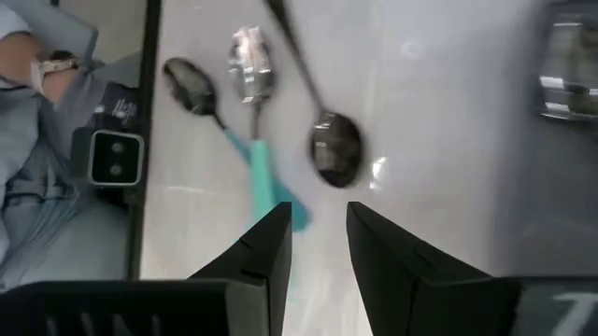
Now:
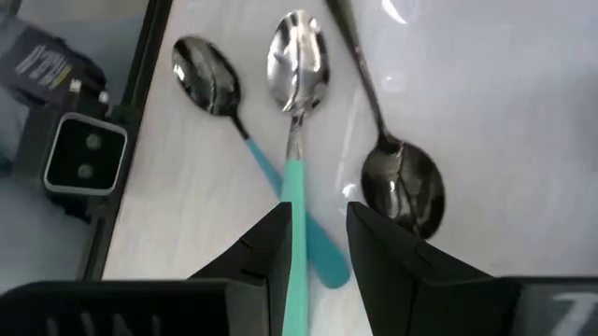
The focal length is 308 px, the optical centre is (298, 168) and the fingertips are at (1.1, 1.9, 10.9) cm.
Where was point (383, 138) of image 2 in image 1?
[322, 113]
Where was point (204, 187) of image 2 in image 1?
[200, 170]
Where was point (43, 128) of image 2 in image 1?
[83, 143]
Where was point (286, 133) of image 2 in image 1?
[251, 120]
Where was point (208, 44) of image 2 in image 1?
[186, 62]
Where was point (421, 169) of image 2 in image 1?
[347, 132]
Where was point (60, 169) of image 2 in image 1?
[99, 170]
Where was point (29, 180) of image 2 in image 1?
[80, 179]
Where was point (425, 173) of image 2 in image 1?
[350, 135]
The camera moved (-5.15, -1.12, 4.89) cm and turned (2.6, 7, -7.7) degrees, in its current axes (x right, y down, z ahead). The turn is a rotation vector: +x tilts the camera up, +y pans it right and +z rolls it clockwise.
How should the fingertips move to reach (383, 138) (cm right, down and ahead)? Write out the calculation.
In image 1: (322, 113)
Lens distortion: small
Corrected for the turn = (322, 113) rotated by (-2.6, -7, 7.7) degrees = (291, 129)
Disparity in x = 291 - 383 = -92 px
Pixels from centre = 291 - 298 = -7 px
Depth = (focal length * move right - pixels from centre * move ahead) / disparity = (308 * (-5.15) - (-7) * 4.89) / (-92) = (-1586.2 - (-34.23)) / (-92) = -1551.97 / (-92) = 16.9 cm
Right of the camera = (x - centre x) * depth / focal length = (383 - 298) * 16.9 / 308 = 4.7 cm
Down from the camera = (y - centre y) * depth / focal length = (138 - 168) * 16.9 / 308 = -1.6 cm
From the fingertips = (right, down, depth) - fingertips = (4.7, -1.6, 16.9) - (1.1, 1.9, 10.9) = (3.6, -3.5, 6.0) cm
Between the fingers? no
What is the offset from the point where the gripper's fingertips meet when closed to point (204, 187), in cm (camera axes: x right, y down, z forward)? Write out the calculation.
In image 1: (200, 170)
Lens distortion: small
Corrected for the turn = (200, 170) rotated by (-2.6, -7, 7.7) degrees = (156, 168)
Disparity in x = 156 - 204 = -48 px
Pixels from centre = 156 - 298 = -142 px
Depth = (focal length * move right - pixels from centre * move ahead) / disparity = (308 * (-5.15) - (-142) * 4.89) / (-48) = (-1586.2 - (-694.38)) / (-48) = -891.82 / (-48) = 18.6 cm
Right of the camera = (x - centre x) * depth / focal length = (204 - 298) * 18.6 / 308 = -5.7 cm
Down from the camera = (y - centre y) * depth / focal length = (187 - 168) * 18.6 / 308 = 1.1 cm
From the fingertips = (right, down, depth) - fingertips = (-5.7, 1.1, 18.6) - (1.1, 1.9, 10.9) = (-6.8, -0.8, 7.7) cm
Between the fingers? no
